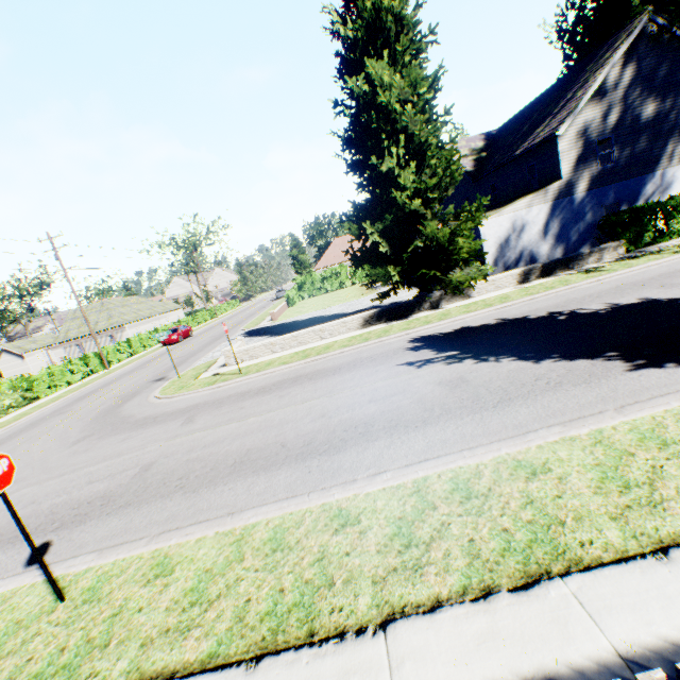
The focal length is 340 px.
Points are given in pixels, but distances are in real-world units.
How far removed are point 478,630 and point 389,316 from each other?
46.8 ft

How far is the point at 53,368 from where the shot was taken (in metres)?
25.2

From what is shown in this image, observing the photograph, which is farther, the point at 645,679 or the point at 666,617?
the point at 666,617

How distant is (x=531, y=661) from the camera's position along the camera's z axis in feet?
8.90

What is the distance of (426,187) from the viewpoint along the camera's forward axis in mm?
14672

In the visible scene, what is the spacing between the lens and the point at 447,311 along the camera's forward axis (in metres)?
15.3

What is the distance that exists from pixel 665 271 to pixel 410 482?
13848 millimetres

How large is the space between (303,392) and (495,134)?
109ft

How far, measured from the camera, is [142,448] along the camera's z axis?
31.8ft

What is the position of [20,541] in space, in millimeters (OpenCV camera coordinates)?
(-6306, 3976, 6715)

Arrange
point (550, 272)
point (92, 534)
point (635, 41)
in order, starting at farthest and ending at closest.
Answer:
point (635, 41)
point (550, 272)
point (92, 534)

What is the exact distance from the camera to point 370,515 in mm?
4688

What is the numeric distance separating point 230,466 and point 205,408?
196 inches

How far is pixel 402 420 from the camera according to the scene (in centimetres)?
721

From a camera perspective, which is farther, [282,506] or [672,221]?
[672,221]

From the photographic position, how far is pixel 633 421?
506cm

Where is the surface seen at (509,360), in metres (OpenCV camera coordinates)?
(4.29, 0.52, 8.61)

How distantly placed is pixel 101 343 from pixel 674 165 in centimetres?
6387

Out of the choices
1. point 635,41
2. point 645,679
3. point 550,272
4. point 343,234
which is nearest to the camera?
point 645,679

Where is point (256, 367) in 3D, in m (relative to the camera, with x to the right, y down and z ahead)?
(-3.72, 1.21, 15.16)

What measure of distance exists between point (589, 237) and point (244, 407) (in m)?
21.4

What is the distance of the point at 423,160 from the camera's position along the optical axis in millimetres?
15789

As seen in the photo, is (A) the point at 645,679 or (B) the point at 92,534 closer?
(A) the point at 645,679
